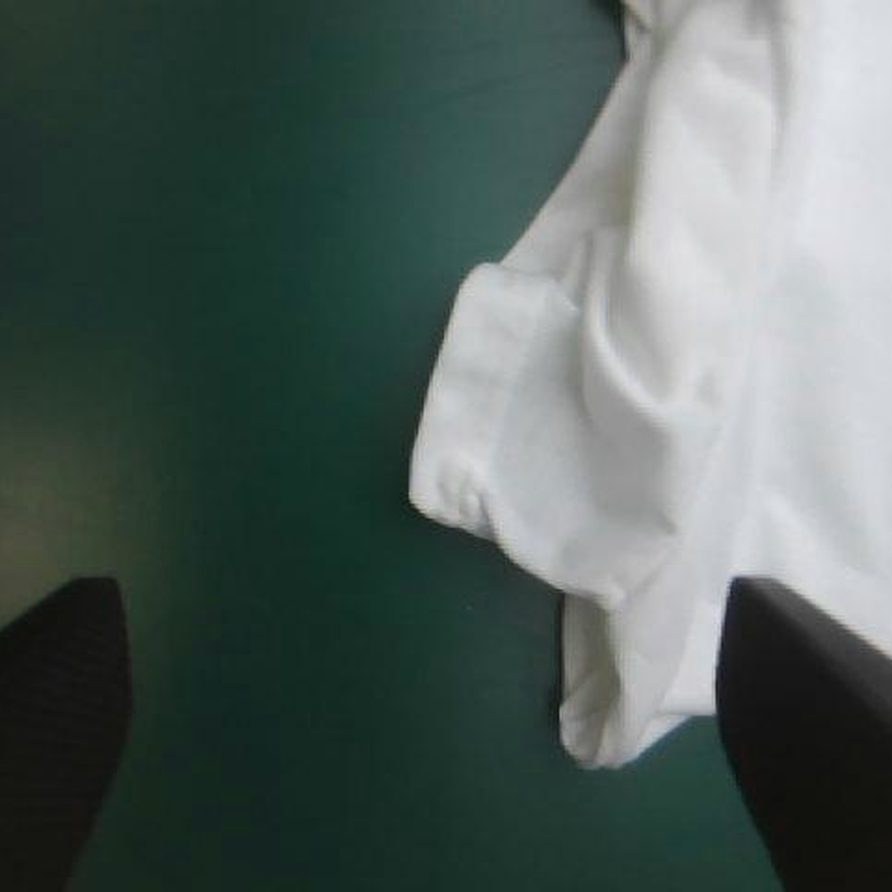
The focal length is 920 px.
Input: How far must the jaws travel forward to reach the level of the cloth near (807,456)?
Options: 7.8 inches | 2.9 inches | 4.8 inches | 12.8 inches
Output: 4.8 inches
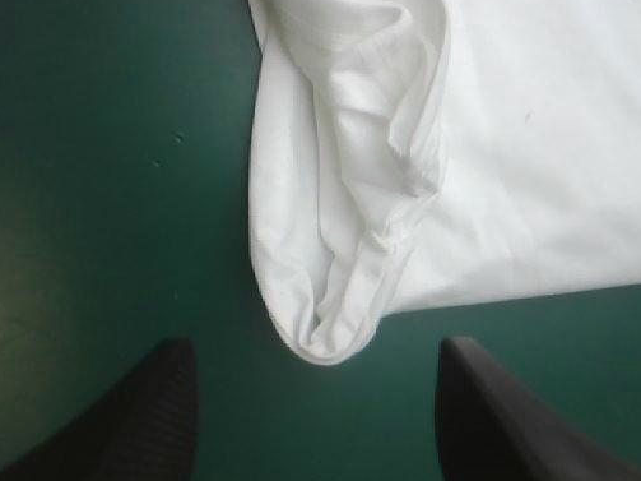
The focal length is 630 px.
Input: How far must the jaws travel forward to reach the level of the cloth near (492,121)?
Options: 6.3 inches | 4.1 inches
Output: 6.3 inches
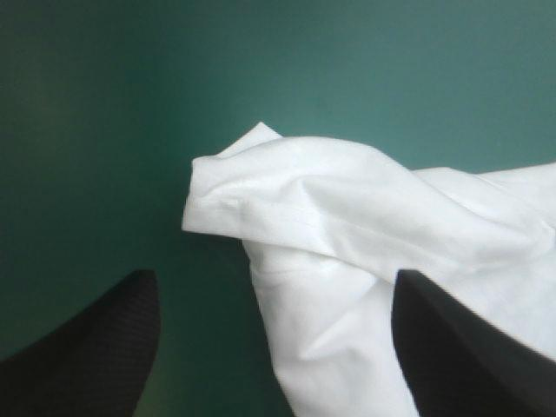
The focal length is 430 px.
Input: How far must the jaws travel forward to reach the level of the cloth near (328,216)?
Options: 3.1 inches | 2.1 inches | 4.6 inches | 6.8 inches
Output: 4.6 inches
